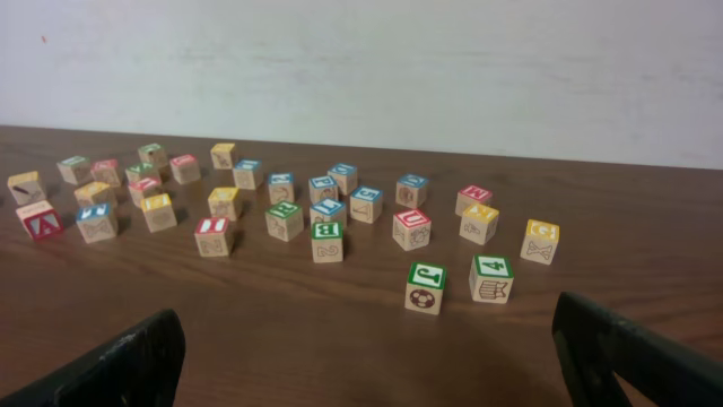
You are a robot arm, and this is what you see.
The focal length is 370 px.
[request] the depth at pixel column 199, row 312, in m?
[reply] Roughly 0.319 m
[request] What's the camera's distance to pixel column 621, row 261, in m?
[reply] Roughly 0.371 m
[request] Kindly provide the distance between pixel column 621, row 261 and pixel column 242, row 115. In m, please.
[reply] Roughly 0.587 m
[request] I need to know which of pixel column 247, row 379 and pixel column 575, row 366 is farther from the camera.
[reply] Pixel column 247, row 379
